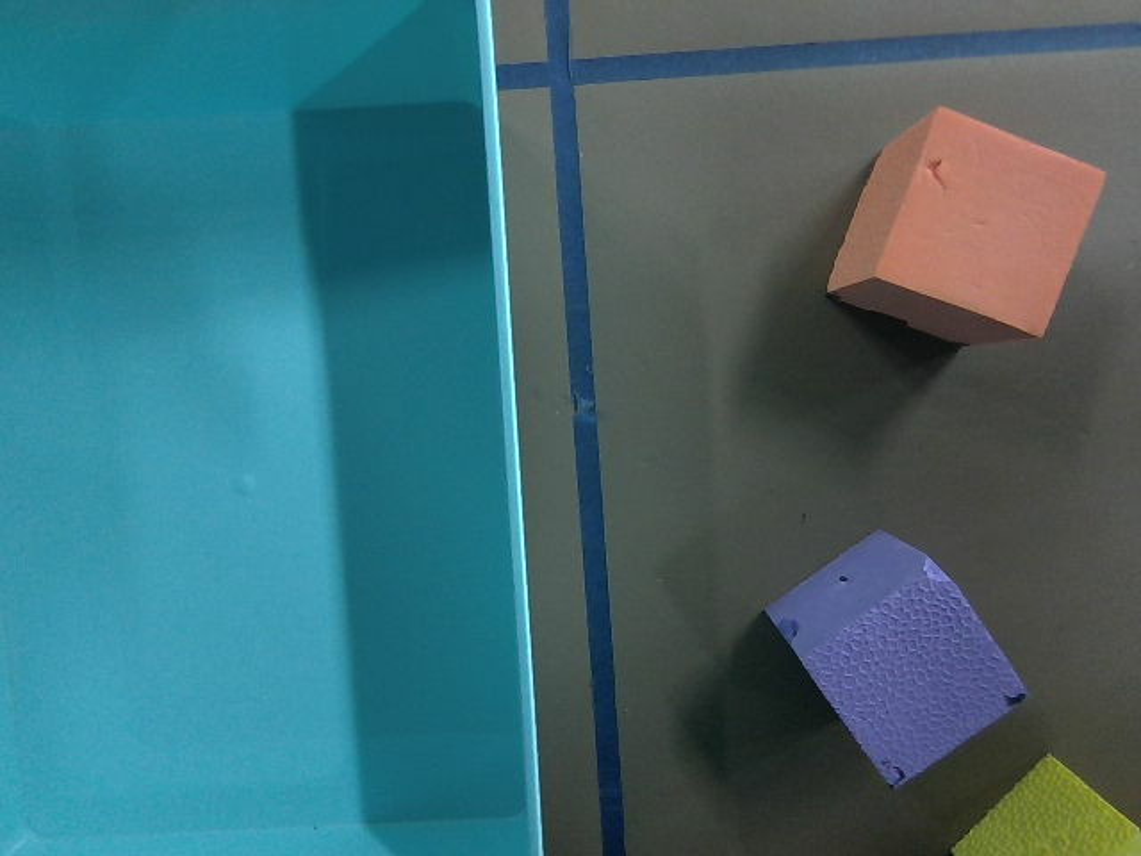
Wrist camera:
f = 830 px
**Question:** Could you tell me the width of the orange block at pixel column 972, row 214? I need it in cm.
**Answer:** 8.0 centimetres.

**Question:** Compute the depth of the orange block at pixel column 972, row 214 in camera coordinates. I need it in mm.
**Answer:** 281 millimetres.

